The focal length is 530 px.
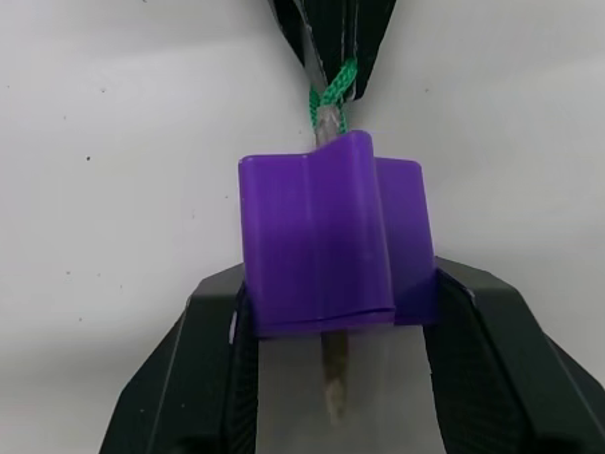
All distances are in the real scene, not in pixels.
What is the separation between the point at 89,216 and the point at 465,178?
0.08 m

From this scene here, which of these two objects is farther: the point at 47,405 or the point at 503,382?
the point at 47,405

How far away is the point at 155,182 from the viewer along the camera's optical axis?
0.11m

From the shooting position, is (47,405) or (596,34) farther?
(596,34)

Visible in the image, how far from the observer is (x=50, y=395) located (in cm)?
9.5

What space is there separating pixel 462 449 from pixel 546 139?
0.237ft

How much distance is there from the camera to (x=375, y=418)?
96mm

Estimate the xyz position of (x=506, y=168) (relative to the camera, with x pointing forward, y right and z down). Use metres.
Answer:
(0.114, 0.044, -0.013)

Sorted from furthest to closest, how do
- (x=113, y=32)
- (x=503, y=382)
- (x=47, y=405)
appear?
(x=113, y=32)
(x=47, y=405)
(x=503, y=382)

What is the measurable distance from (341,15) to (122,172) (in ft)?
0.17

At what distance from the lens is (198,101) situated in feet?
0.37

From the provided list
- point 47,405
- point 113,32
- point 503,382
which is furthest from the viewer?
point 113,32

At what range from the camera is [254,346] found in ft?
0.28

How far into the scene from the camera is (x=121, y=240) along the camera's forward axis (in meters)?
0.10

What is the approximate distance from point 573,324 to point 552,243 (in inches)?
0.67

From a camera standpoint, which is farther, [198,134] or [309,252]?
[198,134]

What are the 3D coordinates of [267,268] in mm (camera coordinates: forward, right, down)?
(81, -6, 6)

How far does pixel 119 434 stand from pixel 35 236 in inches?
2.30

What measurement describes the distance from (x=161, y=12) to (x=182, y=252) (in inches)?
2.22

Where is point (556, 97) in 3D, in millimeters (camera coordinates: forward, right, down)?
(120, 57, -29)

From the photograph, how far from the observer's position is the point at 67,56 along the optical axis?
114 millimetres

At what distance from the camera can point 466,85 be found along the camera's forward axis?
0.12 meters

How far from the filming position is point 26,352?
0.10 meters
